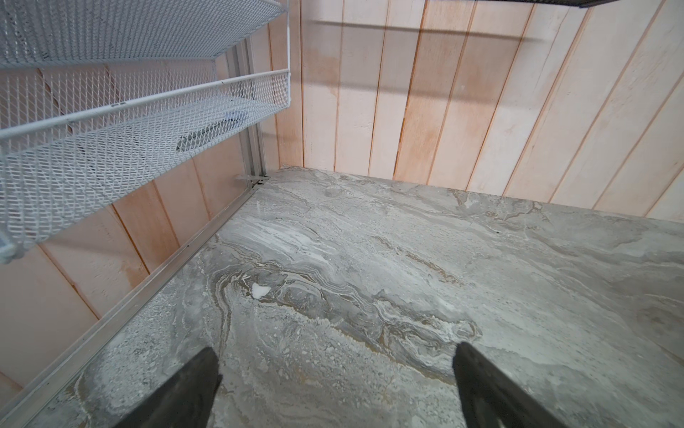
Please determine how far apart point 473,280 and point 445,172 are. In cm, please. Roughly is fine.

23cm

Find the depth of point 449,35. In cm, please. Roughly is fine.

35cm

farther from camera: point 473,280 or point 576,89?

point 576,89

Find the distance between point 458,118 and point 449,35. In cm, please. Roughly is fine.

11cm

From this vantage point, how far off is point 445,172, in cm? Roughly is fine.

45cm

